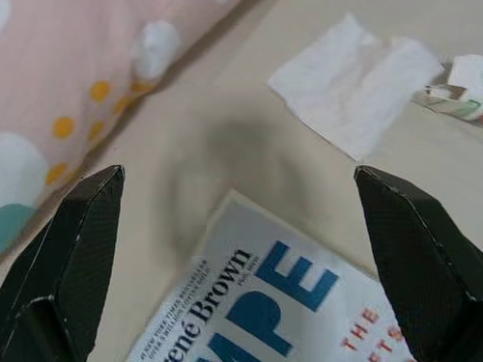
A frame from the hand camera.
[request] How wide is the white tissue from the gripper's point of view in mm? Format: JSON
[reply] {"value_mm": 84}
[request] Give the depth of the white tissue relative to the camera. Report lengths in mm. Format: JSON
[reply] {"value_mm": 299}
